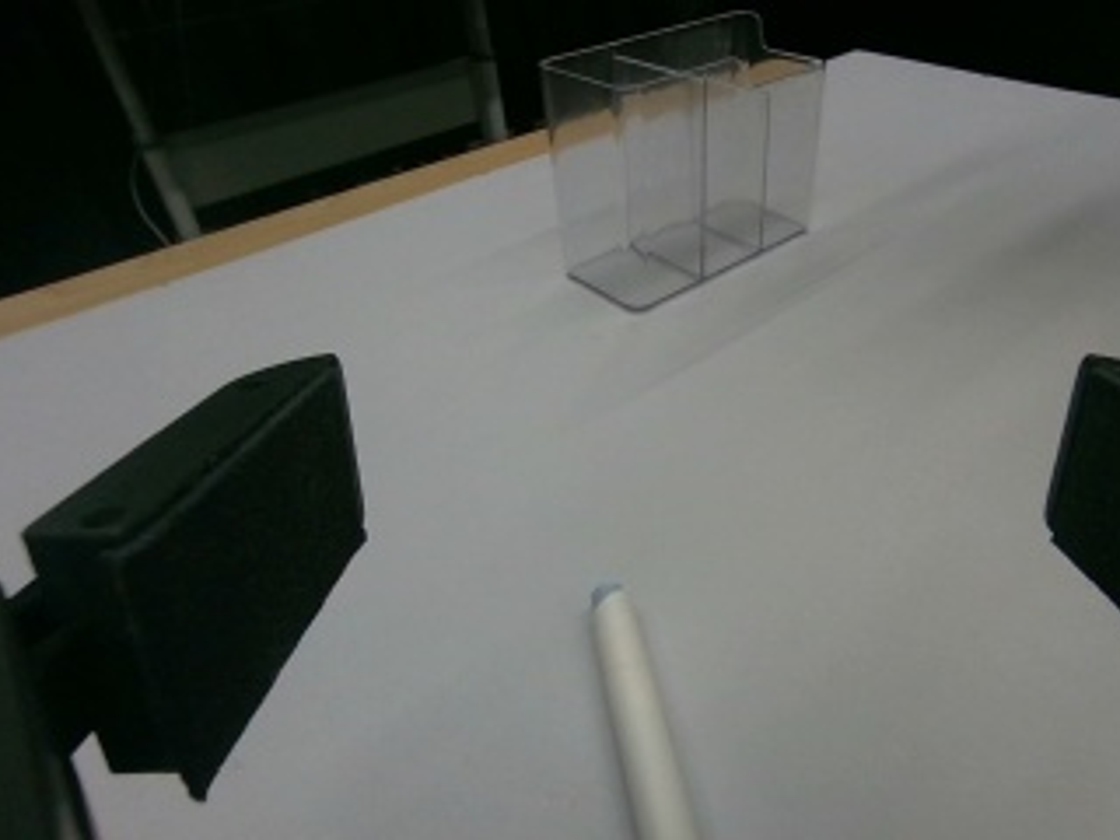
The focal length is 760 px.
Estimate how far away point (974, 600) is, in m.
0.22
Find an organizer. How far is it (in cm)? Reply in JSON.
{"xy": [680, 106], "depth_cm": 31.7}
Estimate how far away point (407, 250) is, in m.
0.43
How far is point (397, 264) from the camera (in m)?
0.41
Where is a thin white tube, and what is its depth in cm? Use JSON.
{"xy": [638, 719], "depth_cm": 19.0}
